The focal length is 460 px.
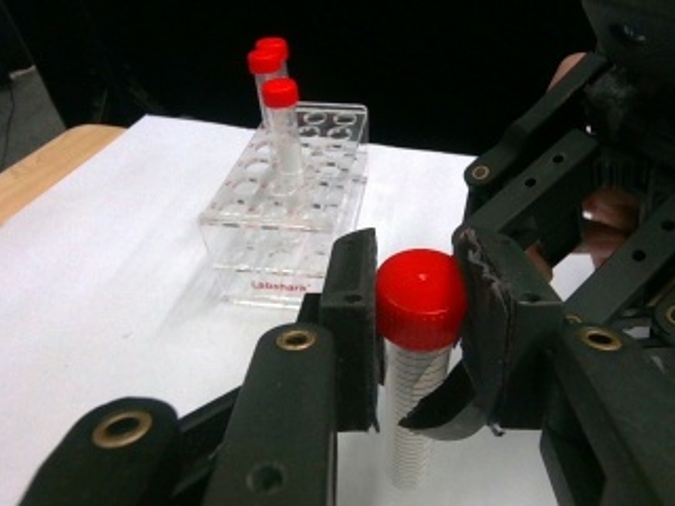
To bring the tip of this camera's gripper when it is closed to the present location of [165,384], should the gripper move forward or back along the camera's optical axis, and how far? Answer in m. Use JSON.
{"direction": "forward", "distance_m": 0.165}

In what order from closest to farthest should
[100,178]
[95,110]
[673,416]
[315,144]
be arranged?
1. [673,416]
2. [315,144]
3. [100,178]
4. [95,110]

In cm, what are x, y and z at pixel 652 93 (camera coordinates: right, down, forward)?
(8.5, -4.3, 11.6)

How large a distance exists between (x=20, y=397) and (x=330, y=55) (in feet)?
2.829

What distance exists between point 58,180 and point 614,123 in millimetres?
505

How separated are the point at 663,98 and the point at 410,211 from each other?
27.1 centimetres

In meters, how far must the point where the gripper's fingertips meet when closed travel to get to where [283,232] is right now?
0.205

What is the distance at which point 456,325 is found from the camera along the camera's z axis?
0.088 meters

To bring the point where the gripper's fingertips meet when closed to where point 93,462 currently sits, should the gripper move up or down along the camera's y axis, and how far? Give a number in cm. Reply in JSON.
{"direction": "down", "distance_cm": 1.6}

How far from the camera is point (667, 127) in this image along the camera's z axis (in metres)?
0.111

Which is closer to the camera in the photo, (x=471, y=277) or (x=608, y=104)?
(x=471, y=277)

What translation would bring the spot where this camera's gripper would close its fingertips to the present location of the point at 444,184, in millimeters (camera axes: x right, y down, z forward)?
(78, -70, 297)

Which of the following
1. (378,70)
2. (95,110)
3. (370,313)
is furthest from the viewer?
(95,110)

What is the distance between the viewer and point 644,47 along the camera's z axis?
3.95 inches

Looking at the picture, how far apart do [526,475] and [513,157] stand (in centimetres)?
16.9

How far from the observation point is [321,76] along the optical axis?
100.6cm

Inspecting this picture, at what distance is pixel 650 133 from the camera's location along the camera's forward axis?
11.3cm

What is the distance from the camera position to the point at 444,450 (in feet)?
0.772

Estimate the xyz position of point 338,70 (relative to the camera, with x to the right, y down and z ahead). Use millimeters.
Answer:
(4, -386, 972)

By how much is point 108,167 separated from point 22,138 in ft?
5.483

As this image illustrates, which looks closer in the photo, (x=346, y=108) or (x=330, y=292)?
(x=330, y=292)

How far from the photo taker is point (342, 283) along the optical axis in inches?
3.24

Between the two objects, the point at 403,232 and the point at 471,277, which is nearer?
the point at 471,277

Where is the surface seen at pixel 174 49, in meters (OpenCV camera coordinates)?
(-0.415, -0.522, 1.212)

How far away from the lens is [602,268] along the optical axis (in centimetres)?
10.4

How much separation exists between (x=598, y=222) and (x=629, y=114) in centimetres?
4.6

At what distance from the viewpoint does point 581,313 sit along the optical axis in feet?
0.329
